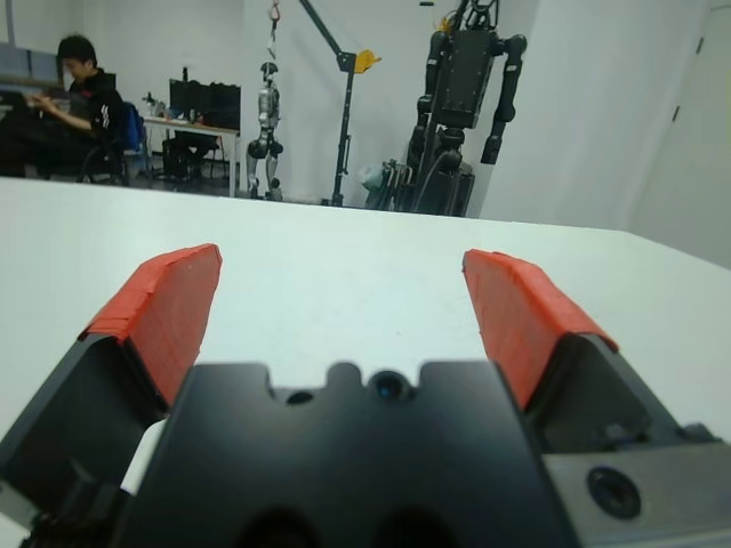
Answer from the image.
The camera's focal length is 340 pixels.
(1) How distant is pixel column 503, row 198 from pixel column 611, row 168?
A. 1.08 meters
B. 2.04 meters
Solution: A
(2) Any idea how far pixel column 523, row 194 is from pixel column 588, row 27?
A. 2.45 meters
B. 1.44 meters
Solution: B
(3) Depth estimate for pixel column 593, row 73, please.
A. 5.69 meters
B. 0.84 meters
C. 3.00 meters
D. 1.59 meters
Solution: C
(4) Is distance camera to pixel column 503, row 198 smaller than 6 meters?
A. Yes
B. No
Solution: A
